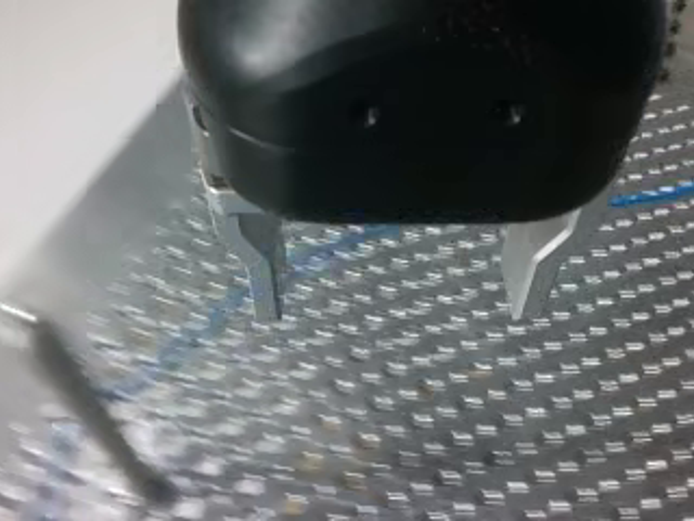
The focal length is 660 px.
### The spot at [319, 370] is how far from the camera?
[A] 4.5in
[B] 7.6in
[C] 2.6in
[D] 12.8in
D

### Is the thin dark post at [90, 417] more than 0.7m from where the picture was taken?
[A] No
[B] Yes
A

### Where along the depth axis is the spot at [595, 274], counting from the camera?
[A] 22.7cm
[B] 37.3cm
B

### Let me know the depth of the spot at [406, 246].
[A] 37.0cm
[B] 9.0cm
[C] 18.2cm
A

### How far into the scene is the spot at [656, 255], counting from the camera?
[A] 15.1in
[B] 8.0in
A

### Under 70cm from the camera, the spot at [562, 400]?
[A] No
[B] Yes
B

